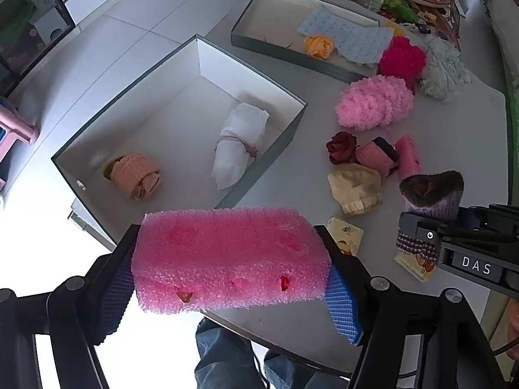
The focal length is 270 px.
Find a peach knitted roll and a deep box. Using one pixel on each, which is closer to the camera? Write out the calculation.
Peach knitted roll: at (137, 175), depth ~ 34.8 cm
Deep box: at (154, 103), depth ~ 42.5 cm
Compare the depths: 34.8 < 42.5
Closer to the camera: peach knitted roll
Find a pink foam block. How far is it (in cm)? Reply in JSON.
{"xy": [229, 259], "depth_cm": 8.8}
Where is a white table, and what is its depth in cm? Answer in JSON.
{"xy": [459, 116], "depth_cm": 44.5}
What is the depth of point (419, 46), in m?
0.42
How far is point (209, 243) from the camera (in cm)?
9.5
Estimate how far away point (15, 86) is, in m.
1.15
